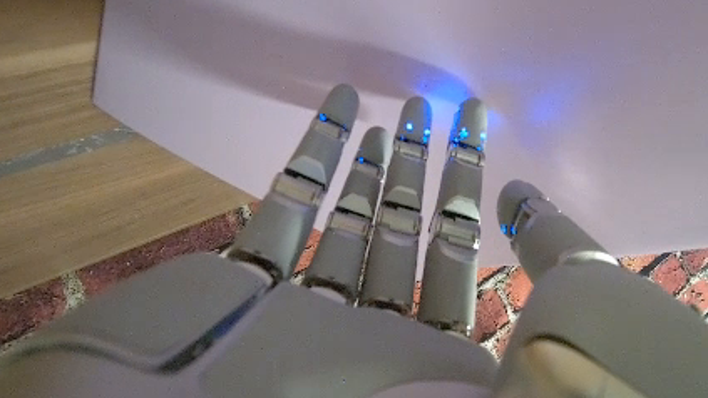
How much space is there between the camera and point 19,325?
1.577ft

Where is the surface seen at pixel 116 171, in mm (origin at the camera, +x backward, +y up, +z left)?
(-329, 18, 173)

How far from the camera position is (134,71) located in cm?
22.7

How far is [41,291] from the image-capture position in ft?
1.612

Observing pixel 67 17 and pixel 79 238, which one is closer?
pixel 67 17

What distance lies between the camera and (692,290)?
58.4cm

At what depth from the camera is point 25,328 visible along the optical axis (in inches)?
18.95

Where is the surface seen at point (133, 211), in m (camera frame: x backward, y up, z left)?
(-0.409, -0.013, 0.203)

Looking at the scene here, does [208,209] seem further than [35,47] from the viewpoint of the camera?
Yes

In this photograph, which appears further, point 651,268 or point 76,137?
point 651,268

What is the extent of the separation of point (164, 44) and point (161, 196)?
22.3 centimetres

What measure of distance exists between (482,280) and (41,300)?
0.540 m

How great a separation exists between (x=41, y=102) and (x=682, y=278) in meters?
0.872

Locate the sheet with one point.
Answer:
(561, 24)

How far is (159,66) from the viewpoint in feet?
0.723

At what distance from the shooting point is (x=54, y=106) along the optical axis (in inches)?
9.49

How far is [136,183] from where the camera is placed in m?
0.360
